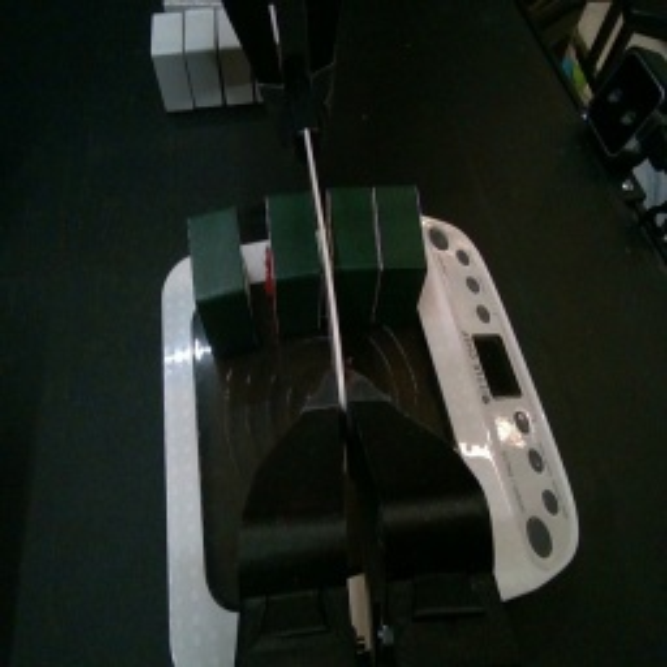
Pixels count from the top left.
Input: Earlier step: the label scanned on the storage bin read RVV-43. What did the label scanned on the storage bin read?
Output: The label on the storage bin read RVV-43.
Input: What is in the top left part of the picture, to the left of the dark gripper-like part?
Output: It is a row of white or light grey box-shaped blocks.
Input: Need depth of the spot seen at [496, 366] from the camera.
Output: ~22.6 cm.
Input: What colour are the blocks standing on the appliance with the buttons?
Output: Dark green
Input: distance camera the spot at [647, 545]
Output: ~21.2 cm.
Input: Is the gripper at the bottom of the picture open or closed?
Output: Closed, or nearly so
